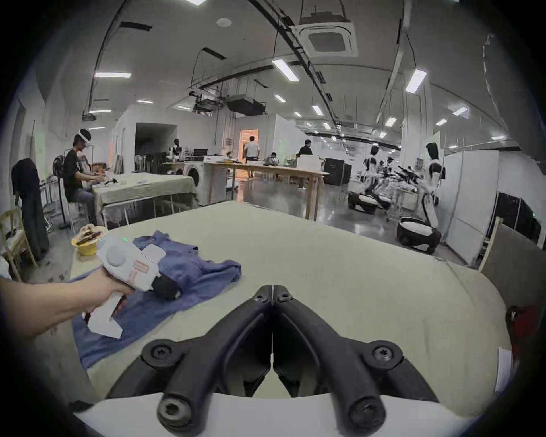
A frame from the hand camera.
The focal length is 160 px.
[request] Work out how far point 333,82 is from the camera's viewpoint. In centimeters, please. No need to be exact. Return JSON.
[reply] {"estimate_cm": 505}
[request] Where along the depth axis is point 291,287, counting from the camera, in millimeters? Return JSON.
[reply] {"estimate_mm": 429}
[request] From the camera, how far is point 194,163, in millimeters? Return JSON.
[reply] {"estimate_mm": 2360}
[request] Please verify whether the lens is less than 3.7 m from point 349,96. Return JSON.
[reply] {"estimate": false}
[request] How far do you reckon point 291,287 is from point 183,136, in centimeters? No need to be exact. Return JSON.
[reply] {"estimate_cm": 753}
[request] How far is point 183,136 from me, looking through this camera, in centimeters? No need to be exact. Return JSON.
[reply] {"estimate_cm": 567}
